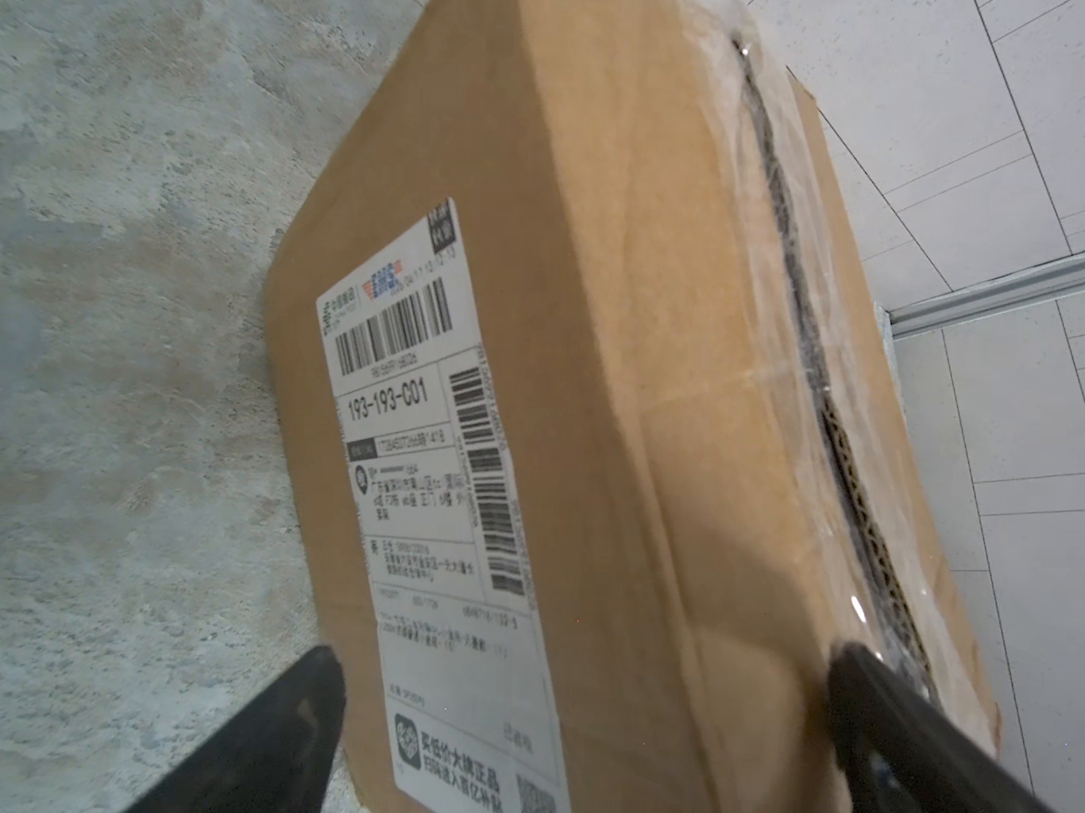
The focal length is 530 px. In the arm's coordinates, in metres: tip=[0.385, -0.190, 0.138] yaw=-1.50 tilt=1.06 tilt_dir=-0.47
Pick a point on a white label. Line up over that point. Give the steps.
White label: pixel (505, 725)
Spot straight below the gripper: (577, 676)
Error right in the image: about -0.005 m
Error up in the image: about -0.008 m
Image right, in the arm's axes = (cos(yaw), sin(yaw)) = (cos(-1.50), sin(-1.50)) = (0.071, -0.997)
Image up, in the arm's axes = (-sin(yaw), cos(yaw)) = (0.997, 0.071)
Move = error right * image right + error up * image up = -0.005 * (0.071, -0.997) + (-0.008) * (0.997, 0.071) = (-0.008, 0.004) m
Goal = tip + move = (0.385, -0.190) + (-0.008, 0.004) = (0.377, -0.186) m
Distance to move = sqrt((-0.008)^2 + 0.004^2) = 0.009 m
Lined up before moving (within 0.02 m)? 0.009 < 0.02, so yes
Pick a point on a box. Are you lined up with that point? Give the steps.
Box: pixel (611, 503)
Spot straight below the gripper: (577, 676)
Error right in the image: about -0.015 m, after correcting for the viewing angle (in raw pixels, the point is right of the landing spot)
Error up in the image: about 0.024 m
Image right, in the arm's axes = (cos(yaw), sin(yaw)) = (cos(-1.50), sin(-1.50)) = (0.071, -0.997)
Image up, in the arm's axes = (-sin(yaw), cos(yaw)) = (0.997, 0.071)
Move = error right * image right + error up * image up = -0.015 * (0.071, -0.997) + 0.024 * (0.997, 0.071) = (0.023, 0.017) m
Goal = tip + move = (0.385, -0.190) + (0.023, 0.017) = (0.408, -0.173) m
Distance to move = sqrt(0.023^2 + 0.017^2) = 0.029 m
Lined up (within 0.02 m)? 0.029 >= 0.02, so no
